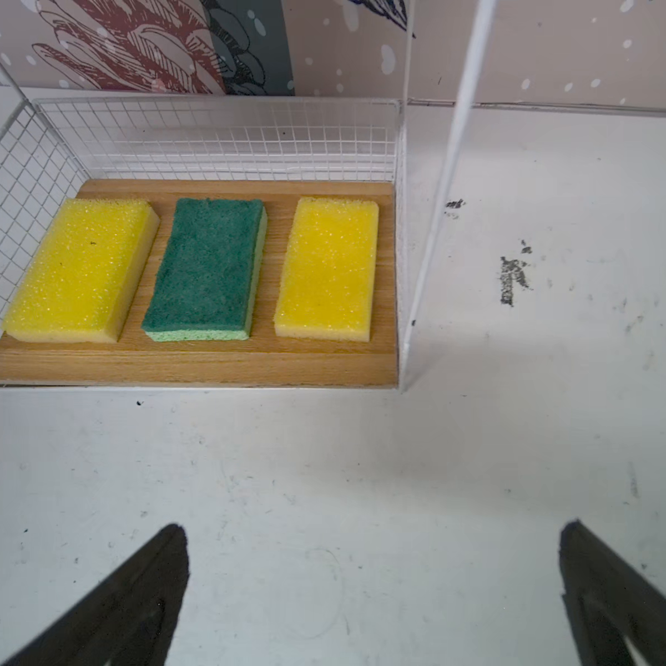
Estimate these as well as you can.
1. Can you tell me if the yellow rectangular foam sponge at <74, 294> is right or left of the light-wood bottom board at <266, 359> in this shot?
Left.
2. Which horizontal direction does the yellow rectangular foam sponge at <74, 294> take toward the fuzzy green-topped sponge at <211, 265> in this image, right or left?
Right.
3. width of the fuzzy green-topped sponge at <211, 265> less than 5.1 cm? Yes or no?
No.
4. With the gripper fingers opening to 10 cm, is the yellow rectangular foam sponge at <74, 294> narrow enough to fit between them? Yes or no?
Yes.
